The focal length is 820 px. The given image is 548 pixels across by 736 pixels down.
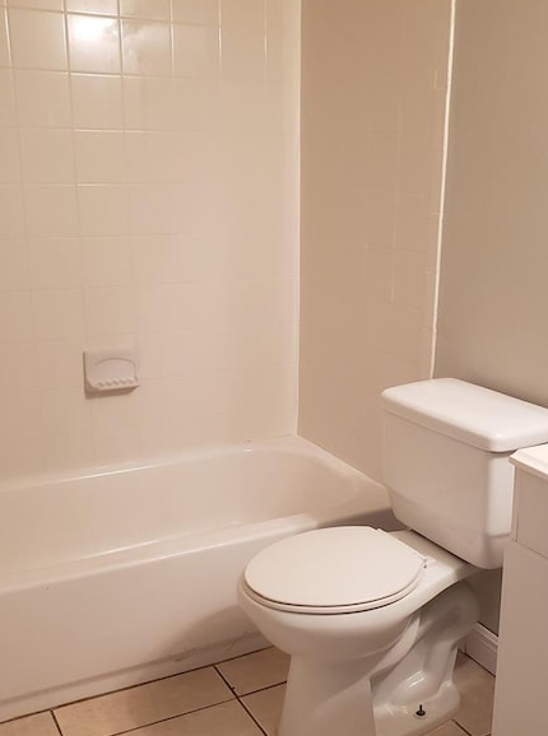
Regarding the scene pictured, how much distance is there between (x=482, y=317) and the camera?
6.67 feet

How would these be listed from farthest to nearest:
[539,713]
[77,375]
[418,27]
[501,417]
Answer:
[77,375]
[418,27]
[501,417]
[539,713]

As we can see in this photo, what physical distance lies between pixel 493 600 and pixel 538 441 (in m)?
0.59

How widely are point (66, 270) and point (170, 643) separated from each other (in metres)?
1.11

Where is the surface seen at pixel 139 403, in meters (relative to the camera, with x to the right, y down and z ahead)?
(-0.43, 0.11, 2.64)

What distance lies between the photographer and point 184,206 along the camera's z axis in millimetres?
2571

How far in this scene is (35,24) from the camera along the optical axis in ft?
7.45

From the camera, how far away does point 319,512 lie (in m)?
2.29

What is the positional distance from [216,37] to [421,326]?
42.6 inches

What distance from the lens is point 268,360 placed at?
2.83 meters

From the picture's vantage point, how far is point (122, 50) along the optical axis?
2388mm

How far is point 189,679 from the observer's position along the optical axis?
7.04ft

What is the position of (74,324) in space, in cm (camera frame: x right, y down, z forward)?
(-60, -13, 249)

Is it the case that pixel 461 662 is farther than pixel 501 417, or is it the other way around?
pixel 461 662

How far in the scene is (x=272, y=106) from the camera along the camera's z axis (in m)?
2.63

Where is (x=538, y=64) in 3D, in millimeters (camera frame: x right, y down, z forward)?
(575, -660, 1797)

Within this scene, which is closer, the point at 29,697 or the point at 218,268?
the point at 29,697

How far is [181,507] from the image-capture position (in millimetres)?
2699

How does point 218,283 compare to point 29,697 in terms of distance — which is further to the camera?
point 218,283

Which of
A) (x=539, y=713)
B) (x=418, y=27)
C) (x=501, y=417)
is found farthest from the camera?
(x=418, y=27)

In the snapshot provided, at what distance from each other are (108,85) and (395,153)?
2.77 feet

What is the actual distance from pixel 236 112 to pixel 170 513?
1.29 m

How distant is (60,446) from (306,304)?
36.4 inches
